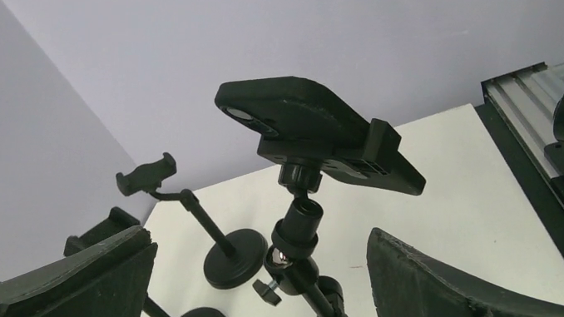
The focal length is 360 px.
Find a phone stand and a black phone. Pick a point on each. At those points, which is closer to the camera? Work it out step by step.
Phone stand: at (236, 254), depth: about 57.0 cm
Black phone: at (268, 105), depth: about 17.8 cm
Comparison: 17.8 < 57.0
Answer: black phone
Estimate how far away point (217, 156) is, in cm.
81.2
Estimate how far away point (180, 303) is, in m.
0.568
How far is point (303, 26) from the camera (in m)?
0.609
